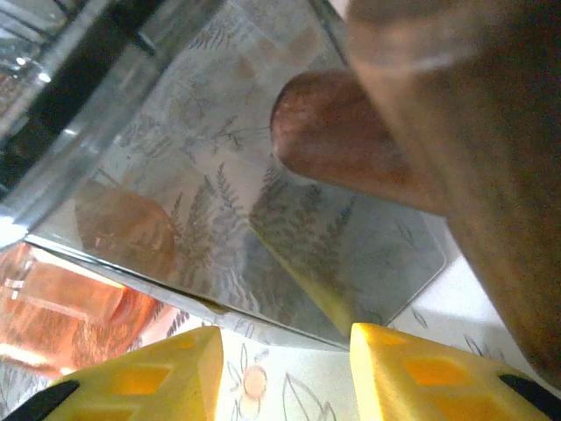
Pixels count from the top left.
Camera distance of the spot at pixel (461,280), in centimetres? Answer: 9.8
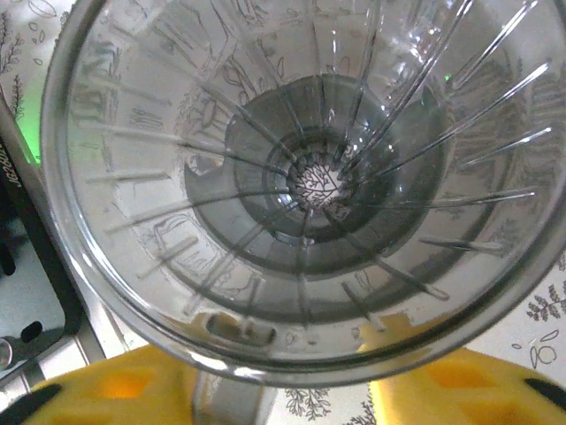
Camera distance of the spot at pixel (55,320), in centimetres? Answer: 14.6
